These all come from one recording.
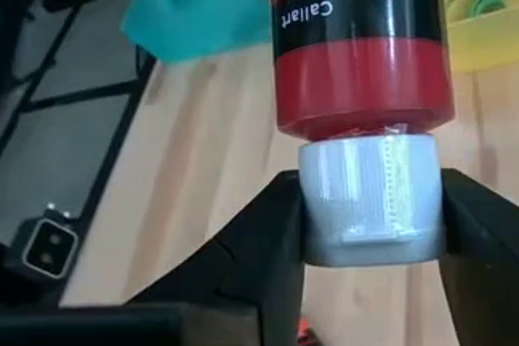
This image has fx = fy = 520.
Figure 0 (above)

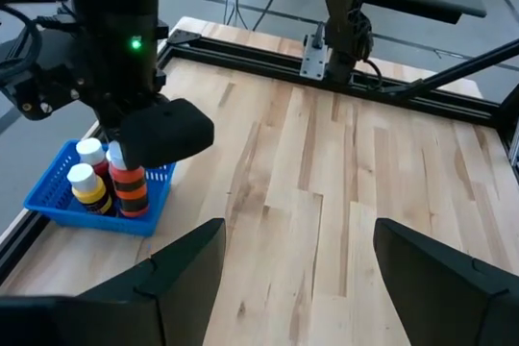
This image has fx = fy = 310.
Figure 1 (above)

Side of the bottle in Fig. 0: right.
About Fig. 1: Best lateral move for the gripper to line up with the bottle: left.
